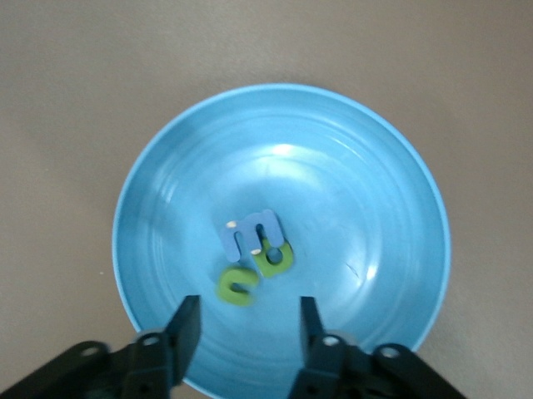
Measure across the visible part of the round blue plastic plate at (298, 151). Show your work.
True size ~ 19.4 cm
Edges: (121, 294), (432, 178)
Size in the image = sqrt((432 - 121)**2 + (294 - 178)**2) = 332 px
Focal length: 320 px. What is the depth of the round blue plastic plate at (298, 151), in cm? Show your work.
Depth = focal length * true size / size in the image = 320 * 19.4 / 332 = 18.7 cm
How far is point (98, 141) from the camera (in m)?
0.213
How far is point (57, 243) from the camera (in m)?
0.224
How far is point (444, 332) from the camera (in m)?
0.213
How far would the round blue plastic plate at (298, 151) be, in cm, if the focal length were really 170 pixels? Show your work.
Depth = focal length * true size / size in the image = 170 * 19.4 / 332 = 9.9 cm
